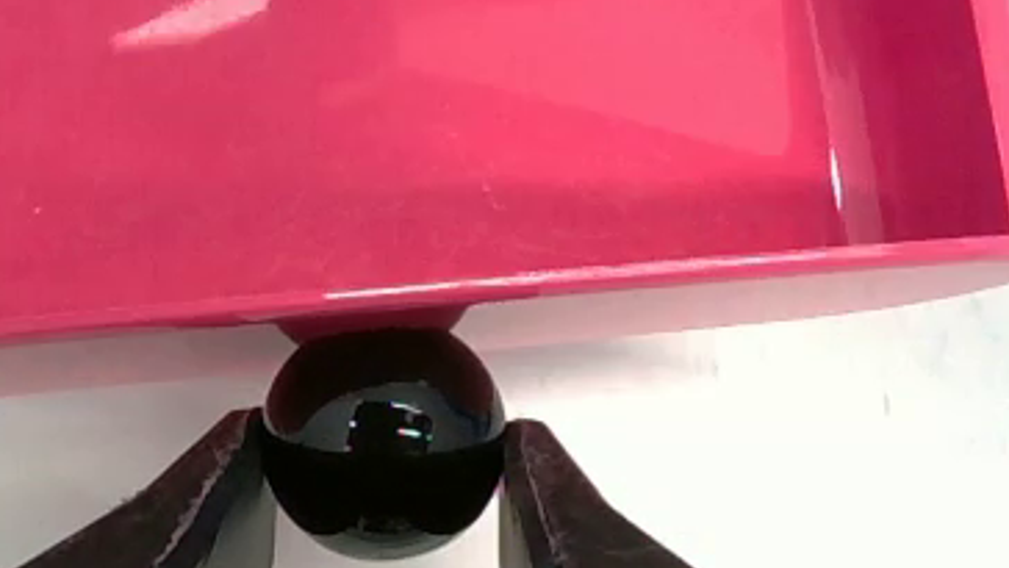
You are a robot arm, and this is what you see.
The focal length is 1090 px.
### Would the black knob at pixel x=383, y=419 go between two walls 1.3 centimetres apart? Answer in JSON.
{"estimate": false}

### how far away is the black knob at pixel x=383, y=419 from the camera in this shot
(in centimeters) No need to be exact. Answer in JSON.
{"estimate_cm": 13}

